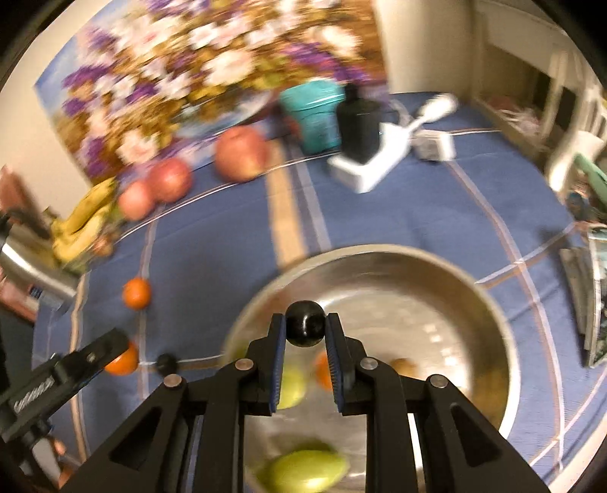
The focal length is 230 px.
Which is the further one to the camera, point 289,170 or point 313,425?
point 289,170

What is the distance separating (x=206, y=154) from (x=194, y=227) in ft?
0.488

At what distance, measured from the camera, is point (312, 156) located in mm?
285

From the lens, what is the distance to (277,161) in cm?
29.5

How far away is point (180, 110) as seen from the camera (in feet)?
0.867

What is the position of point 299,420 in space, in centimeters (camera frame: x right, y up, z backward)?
(-0.2, -11.9, -14.4)

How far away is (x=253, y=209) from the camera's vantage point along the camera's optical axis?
0.832 ft

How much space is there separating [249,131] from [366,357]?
0.914ft

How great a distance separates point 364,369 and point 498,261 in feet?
0.616

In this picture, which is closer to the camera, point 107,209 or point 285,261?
point 285,261

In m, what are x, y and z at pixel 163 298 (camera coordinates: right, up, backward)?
(-0.157, -0.043, -0.227)

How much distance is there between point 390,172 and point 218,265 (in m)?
0.218

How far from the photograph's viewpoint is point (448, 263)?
0.477ft

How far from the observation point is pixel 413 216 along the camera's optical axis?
20.5 cm

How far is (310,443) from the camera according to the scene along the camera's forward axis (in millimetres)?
132

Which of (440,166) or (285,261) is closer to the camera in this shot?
(285,261)

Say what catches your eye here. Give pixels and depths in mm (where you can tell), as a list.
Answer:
- red-orange fruit (323, 370)
- steel bowl (474, 303): 132 mm
- white charger (376, 159): 220 mm
- small black fruit (304, 328): 110 mm

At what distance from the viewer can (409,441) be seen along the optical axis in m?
0.040
